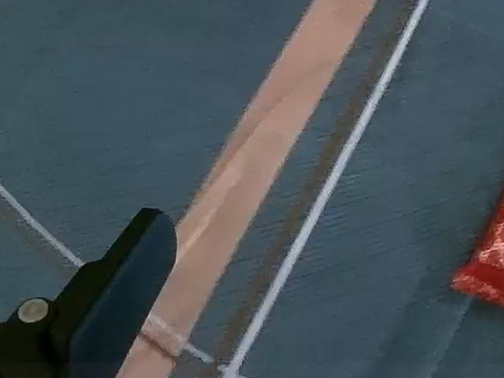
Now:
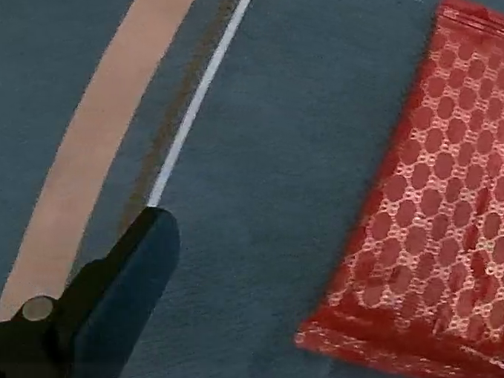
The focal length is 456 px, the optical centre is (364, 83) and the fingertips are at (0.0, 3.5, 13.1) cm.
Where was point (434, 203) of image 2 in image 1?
out of view
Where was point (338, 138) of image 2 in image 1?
[485, 138]
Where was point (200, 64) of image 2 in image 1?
[378, 66]
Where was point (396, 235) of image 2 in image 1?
out of view
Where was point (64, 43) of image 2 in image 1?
[241, 25]
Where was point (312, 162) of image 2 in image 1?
[465, 154]
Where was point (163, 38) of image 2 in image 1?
[344, 39]
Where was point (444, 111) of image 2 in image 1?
out of view
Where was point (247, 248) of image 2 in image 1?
[412, 214]
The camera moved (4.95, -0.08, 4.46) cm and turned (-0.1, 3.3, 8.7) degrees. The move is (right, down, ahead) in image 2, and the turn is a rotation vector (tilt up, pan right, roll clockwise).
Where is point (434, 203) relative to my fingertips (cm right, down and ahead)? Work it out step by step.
In image 1: out of view, so can't triangulate
Estimated depth ≈ 11.8 cm
Right of the camera = (x − centre x) × depth / focal length = (434 − 364) × 11.8 / 456 = 1.8 cm
Down from the camera = (y − centre y) × depth / focal length = (203 − 83) × 11.8 / 456 = 3.1 cm
From the fingertips = (right, down, depth) − fingertips = (1.8, 3.1, 11.8) − (0.0, 3.5, 13.1) = (1.8, -0.4, -1.3) cm
Between the fingers? yes
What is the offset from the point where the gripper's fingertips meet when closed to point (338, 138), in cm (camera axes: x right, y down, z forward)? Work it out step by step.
In image 1: (485, 138)
Lens distortion: small
Without the rotation = (485, 138) rotated by (0.1, -3.3, -8.7) degrees = (464, 120)
Parallax in x = 464 − 338 = 126 px
Pixels from centre = 464 − 364 = 100 px
Depth = (focal length × move right − pixels from centre × move ahead) / parallax = (456 × 4.95 − 100 × 4.46) / 126 = (2257.2 − 446) / 126 = 1811.2 / 126 = 14.4 cm
Right of the camera = (x − centre x) × depth / focal length = (338 − 364) × 14.4 / 456 = -0.8 cm
Down from the camera = (y − centre y) × depth / focal length = (138 − 83) × 14.4 / 456 = 1.7 cm
From the fingertips = (right, down, depth) − fingertips = (-0.8, 1.7, 14.4) − (0.0, 3.5, 13.1) = (-0.8, -1.8, 1.3) cm
Between the fingers? no
